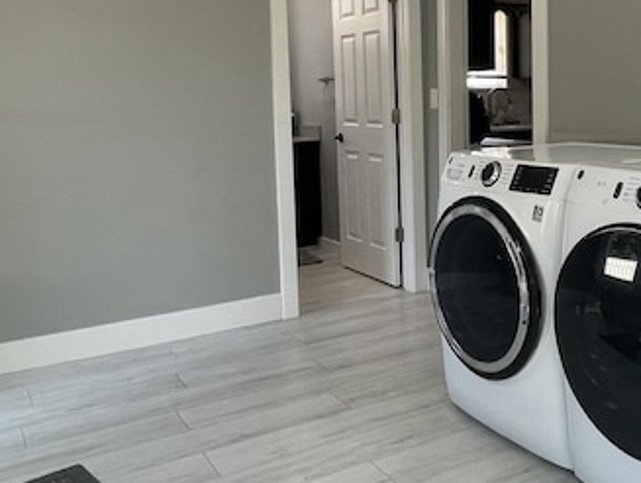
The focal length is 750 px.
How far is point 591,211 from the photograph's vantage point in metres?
1.97

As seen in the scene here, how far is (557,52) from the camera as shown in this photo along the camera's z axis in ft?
10.3

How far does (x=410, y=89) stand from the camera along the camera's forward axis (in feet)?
13.5

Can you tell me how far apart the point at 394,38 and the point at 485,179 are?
6.44 ft

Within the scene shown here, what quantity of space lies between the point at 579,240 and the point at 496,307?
45cm

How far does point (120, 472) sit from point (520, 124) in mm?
4864

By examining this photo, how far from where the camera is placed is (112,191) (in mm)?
3625

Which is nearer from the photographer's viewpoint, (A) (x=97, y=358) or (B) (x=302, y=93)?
(A) (x=97, y=358)

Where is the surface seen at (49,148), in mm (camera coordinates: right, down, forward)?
(-1166, -421, 3478)

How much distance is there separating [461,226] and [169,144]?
1.73 meters

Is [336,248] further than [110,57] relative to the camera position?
Yes

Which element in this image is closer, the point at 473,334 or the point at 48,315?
the point at 473,334

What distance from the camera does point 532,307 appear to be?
2.20m

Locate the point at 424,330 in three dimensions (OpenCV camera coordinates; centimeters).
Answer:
(52, 43, 372)

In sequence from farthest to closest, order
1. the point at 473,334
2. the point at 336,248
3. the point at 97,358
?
the point at 336,248
the point at 97,358
the point at 473,334

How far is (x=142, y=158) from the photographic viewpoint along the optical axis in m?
3.65

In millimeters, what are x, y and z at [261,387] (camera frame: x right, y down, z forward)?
(-222, 580, 3182)

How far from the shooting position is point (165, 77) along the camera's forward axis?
3.62 metres

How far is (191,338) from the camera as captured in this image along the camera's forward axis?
3847mm

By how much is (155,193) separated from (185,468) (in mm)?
1509

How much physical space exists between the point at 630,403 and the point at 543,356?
37 cm

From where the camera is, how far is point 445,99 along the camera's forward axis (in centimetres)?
401

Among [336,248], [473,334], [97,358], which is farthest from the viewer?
[336,248]
